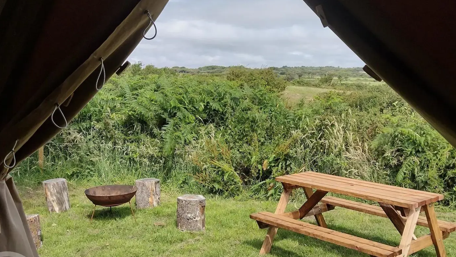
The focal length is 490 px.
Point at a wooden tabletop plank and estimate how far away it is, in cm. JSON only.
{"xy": [362, 189], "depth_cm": 429.6}
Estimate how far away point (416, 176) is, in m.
6.09
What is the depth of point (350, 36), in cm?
213.9
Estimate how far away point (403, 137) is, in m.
6.31
